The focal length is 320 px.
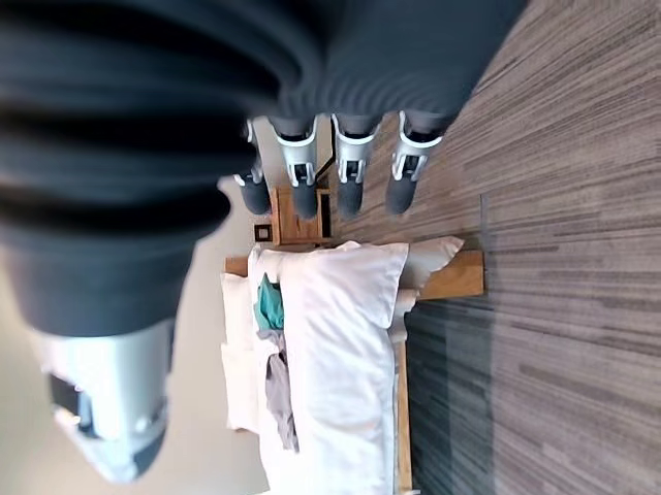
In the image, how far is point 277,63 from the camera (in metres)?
0.07

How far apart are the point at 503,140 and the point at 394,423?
2.570 feet

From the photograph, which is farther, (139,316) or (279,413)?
(279,413)

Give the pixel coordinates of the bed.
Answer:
(331, 350)

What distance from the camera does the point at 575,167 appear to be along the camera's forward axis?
665mm

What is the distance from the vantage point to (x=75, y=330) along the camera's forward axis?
0.282 feet

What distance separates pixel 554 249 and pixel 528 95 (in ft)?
1.20

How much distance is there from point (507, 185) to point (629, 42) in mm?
339

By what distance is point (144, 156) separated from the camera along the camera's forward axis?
6.4cm

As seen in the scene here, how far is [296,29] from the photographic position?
61 mm

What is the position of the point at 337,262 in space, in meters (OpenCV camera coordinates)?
(0.052, -0.005, 0.783)

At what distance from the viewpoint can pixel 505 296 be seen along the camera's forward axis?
2.794 feet

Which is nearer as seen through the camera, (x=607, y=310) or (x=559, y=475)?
(x=607, y=310)

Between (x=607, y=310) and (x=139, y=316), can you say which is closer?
(x=139, y=316)

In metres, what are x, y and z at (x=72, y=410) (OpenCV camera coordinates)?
(-0.082, 0.049, 0.108)

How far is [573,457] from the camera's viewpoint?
706 millimetres

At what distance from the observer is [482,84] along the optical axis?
870 millimetres

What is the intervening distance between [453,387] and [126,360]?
1.16 m
